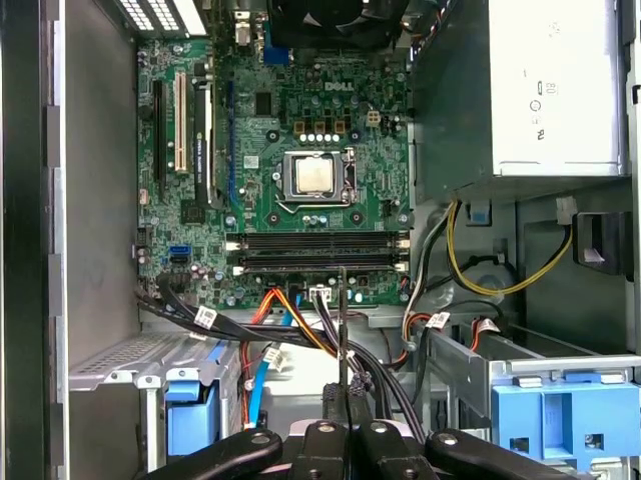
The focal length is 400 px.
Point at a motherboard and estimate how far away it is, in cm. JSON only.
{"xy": [274, 162], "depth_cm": 35.9}
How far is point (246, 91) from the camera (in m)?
0.358
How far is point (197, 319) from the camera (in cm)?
28.8
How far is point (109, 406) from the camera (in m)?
0.285
